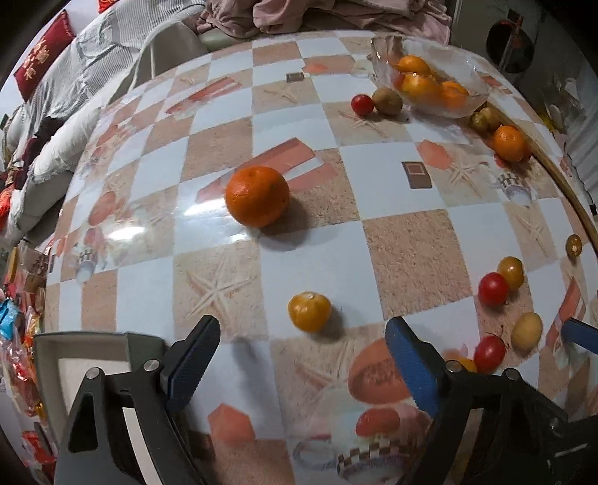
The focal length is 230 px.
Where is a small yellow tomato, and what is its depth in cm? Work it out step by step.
Pixel: (310, 311)
Endpoints: (290, 300), (327, 321)
Size in the image = √((327 - 290)² + (321 - 300)²) = 43 px
Physical size ≈ 2.2 cm
Distance from the camera = focal length × physical size / size in the image = 230 × 2.2 / 43 = 11.8 cm
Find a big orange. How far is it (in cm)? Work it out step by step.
Pixel: (257, 196)
Endpoints: (234, 218), (279, 173)
Size in the image = √((279 - 234)² + (218 - 173)²) = 64 px
Physical size ≈ 3.7 cm
Distance from the camera = focal length × physical size / size in the image = 230 × 3.7 / 64 = 13.3 cm
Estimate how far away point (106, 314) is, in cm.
14.0
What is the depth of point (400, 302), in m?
0.12
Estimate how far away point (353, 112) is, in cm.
17.4
